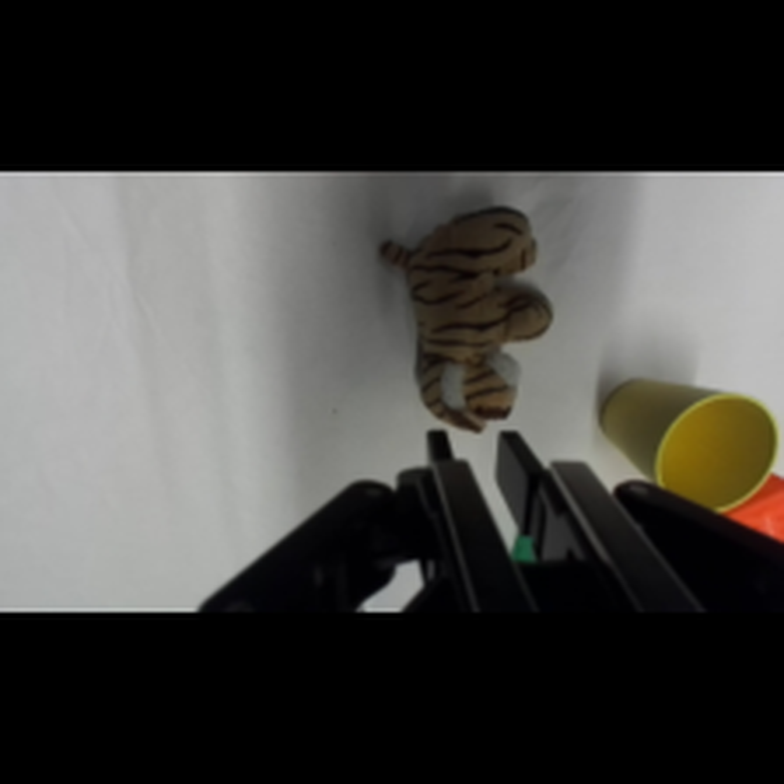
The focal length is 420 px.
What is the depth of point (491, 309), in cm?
26.3
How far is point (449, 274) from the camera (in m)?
0.261
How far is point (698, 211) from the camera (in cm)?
30.6
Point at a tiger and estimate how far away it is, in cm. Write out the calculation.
Position in the image: (477, 334)
Edge pixels: (451, 220), (503, 413)
Apparent size = √((503 - 451)² + (413 - 220)²) = 200 px
Physical size ≈ 12.3 cm
Distance = focal length · physical size / apparent size = 420 · 12.3 / 200 = 25.8 cm
